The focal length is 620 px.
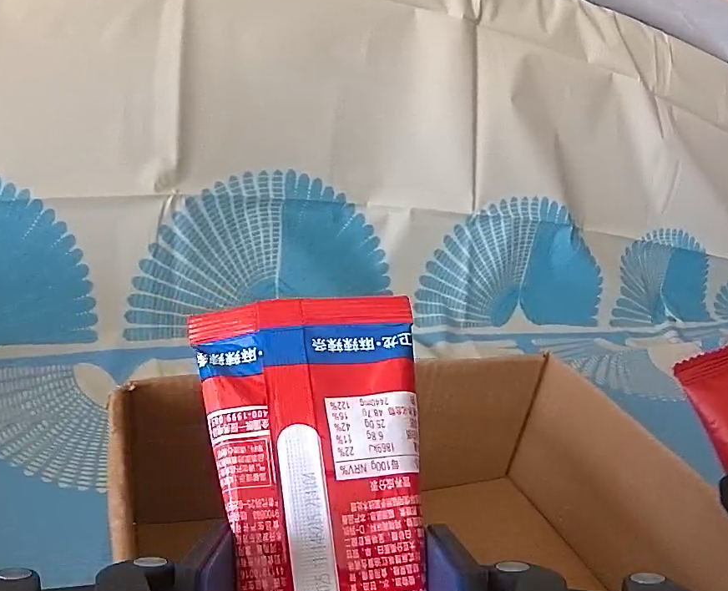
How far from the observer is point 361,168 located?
0.623m

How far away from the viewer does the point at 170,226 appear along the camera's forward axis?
1.758 feet

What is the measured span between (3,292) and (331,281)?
0.312 metres

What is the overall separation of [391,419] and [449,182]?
0.540 m

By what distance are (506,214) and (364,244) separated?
17.5 centimetres

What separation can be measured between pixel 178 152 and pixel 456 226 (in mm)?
304

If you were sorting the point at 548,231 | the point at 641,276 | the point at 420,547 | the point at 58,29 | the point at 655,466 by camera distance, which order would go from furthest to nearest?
the point at 641,276 → the point at 548,231 → the point at 58,29 → the point at 655,466 → the point at 420,547

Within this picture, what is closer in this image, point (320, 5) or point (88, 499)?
point (88, 499)

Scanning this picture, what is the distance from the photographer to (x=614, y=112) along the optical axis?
29.77 inches

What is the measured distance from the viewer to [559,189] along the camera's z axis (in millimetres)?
722

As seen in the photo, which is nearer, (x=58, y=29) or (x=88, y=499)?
(x=88, y=499)

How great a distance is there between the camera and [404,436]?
0.489 ft

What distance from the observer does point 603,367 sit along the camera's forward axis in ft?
2.259

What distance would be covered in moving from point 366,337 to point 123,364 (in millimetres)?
419

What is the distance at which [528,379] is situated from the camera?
405 mm

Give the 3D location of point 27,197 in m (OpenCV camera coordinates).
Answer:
(-0.286, -0.093, 0.475)

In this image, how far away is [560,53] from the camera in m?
0.707

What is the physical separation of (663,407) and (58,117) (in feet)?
2.195

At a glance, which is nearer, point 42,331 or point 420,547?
point 420,547

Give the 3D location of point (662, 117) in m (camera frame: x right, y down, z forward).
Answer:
(0.426, -0.268, 0.798)

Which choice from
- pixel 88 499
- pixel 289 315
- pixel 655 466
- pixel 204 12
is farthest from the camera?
pixel 204 12

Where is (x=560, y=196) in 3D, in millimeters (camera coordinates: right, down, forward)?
(237, -124, 723)

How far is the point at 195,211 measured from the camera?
0.545 meters
